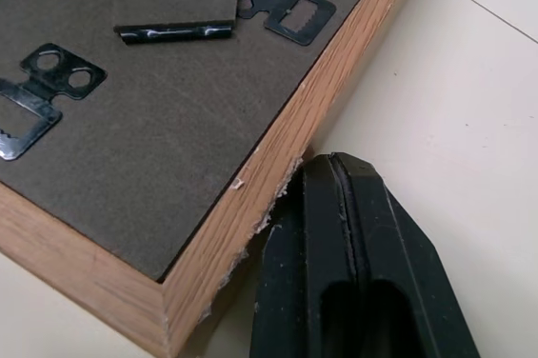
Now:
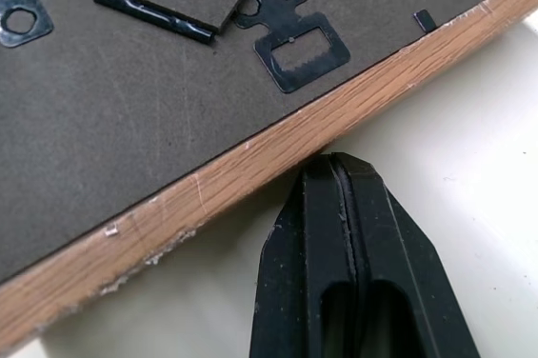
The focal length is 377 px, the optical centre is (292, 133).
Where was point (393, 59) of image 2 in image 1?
moved
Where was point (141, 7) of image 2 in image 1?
moved
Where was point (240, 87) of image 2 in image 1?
moved
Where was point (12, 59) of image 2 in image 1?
moved
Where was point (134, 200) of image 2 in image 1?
moved
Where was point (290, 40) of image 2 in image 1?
moved
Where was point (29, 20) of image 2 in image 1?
moved
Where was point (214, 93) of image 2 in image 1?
moved
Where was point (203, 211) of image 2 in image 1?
moved
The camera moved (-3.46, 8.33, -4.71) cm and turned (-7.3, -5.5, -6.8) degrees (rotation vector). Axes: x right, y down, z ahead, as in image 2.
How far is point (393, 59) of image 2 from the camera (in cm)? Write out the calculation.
Same point in image 1: it moved, so can't triangulate
Estimated depth ≈ 9.8 cm
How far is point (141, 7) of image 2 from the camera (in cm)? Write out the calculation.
Same point in image 1: it moved, so can't triangulate
Estimated depth ≈ 9.2 cm
